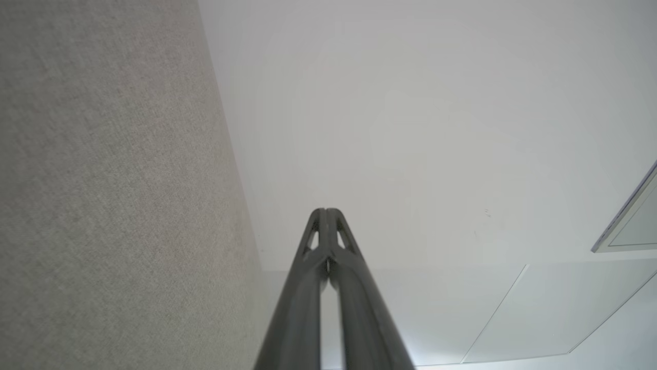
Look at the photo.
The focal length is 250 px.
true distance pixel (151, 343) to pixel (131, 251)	82 mm
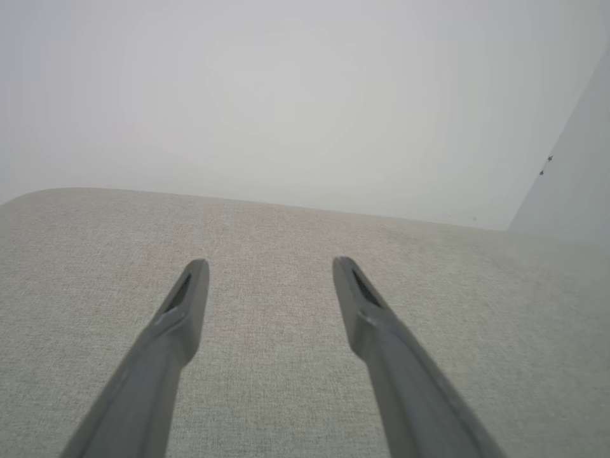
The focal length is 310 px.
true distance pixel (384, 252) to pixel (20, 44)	666 mm
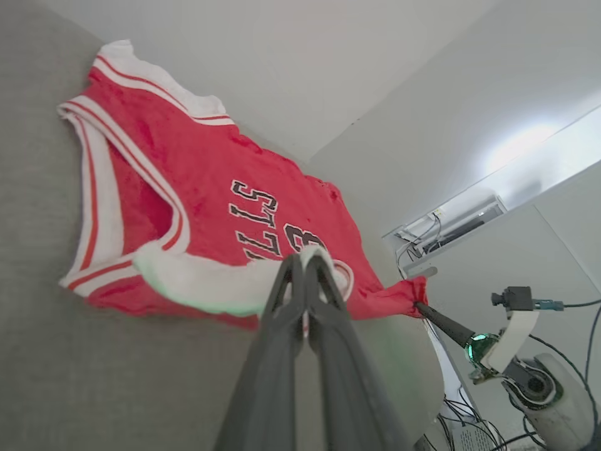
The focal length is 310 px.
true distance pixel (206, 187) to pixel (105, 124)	99 mm
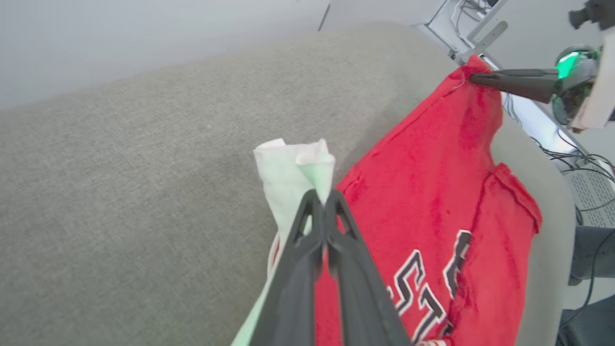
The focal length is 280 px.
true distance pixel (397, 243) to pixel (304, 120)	154 mm
